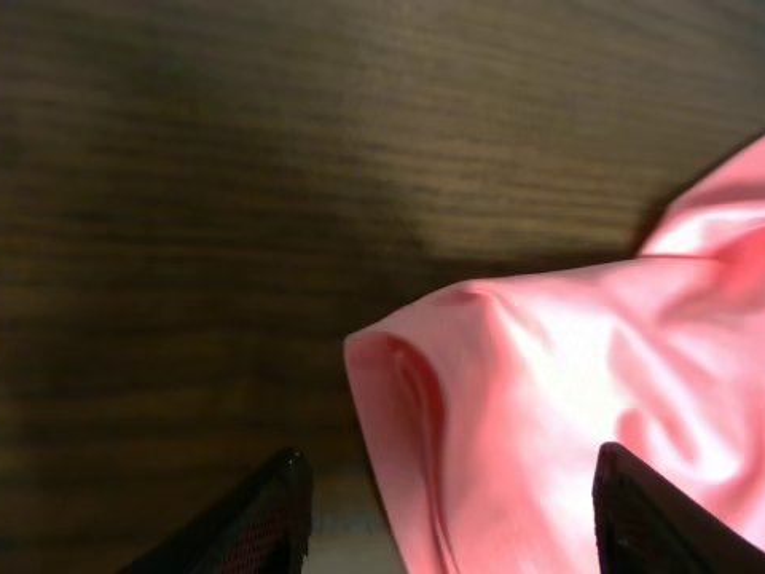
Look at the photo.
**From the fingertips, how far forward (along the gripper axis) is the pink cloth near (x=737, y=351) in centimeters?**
6.1

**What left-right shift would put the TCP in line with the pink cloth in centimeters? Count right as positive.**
9.0

